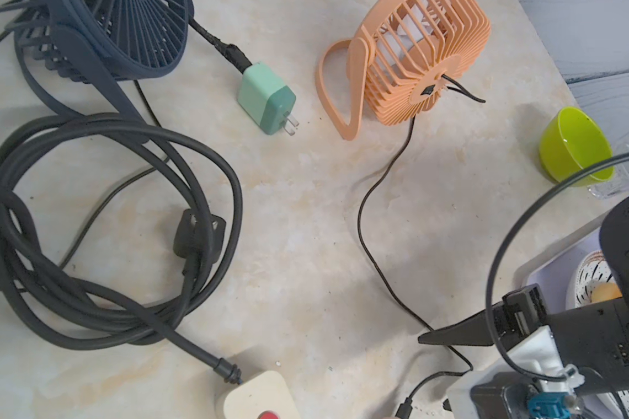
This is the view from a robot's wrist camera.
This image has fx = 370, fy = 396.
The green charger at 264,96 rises 4.1 cm from the tabletop.
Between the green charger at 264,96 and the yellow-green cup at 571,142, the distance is 48.3 cm.
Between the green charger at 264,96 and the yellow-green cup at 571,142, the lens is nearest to the green charger.
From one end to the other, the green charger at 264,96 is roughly 7.1 cm.
